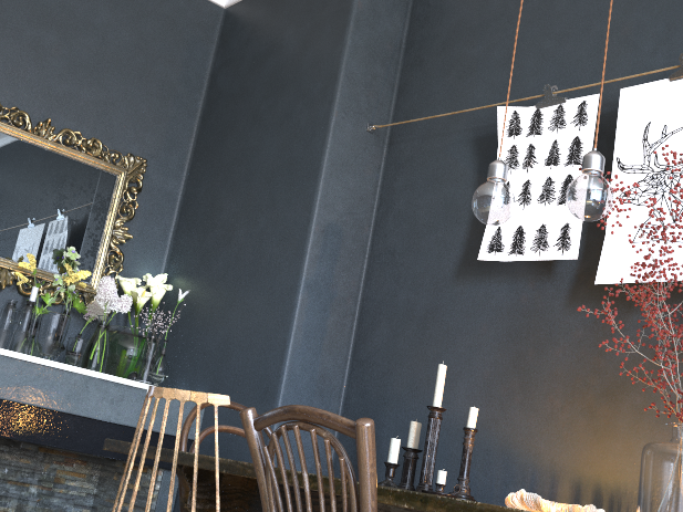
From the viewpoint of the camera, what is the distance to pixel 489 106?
3.52 metres

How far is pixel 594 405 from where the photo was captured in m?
2.97

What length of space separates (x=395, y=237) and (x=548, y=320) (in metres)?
0.87

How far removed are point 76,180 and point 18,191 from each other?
28 cm

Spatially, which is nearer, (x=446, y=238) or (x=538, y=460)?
(x=538, y=460)

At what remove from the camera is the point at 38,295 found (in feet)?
13.7

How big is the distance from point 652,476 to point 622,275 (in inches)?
26.5

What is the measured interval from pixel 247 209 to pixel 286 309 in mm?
618

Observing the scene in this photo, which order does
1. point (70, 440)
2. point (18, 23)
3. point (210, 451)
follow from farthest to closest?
point (18, 23)
point (210, 451)
point (70, 440)

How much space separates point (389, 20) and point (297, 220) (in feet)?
3.21

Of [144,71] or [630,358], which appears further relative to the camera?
[144,71]

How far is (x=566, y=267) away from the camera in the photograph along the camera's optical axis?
3197mm

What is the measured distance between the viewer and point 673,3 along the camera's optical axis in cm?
316

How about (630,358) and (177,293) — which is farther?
(177,293)

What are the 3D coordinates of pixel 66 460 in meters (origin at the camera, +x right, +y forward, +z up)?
(-1.18, 4.21, -0.88)

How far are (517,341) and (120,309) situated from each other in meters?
1.69

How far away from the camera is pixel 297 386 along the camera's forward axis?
146 inches

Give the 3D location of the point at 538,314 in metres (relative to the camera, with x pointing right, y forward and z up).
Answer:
(0.64, 3.23, -0.19)

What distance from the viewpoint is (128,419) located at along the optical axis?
3.80 metres

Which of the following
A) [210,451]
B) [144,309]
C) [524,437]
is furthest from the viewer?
[144,309]

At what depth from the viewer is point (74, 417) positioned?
367 centimetres

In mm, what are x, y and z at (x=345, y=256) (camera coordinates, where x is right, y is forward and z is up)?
(17, 3908, 1)

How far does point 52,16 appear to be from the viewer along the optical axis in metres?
4.34
